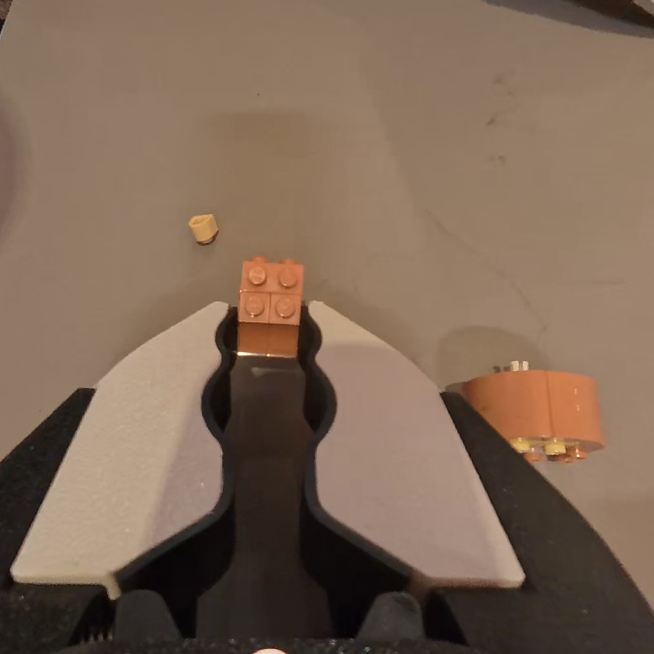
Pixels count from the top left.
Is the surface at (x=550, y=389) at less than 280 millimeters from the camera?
yes
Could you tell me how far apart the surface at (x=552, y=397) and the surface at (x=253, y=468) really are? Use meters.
0.085
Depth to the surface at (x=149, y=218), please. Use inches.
7.3
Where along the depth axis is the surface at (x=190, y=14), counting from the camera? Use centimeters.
22.4
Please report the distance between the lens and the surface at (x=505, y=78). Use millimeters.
197
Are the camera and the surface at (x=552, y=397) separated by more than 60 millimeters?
yes
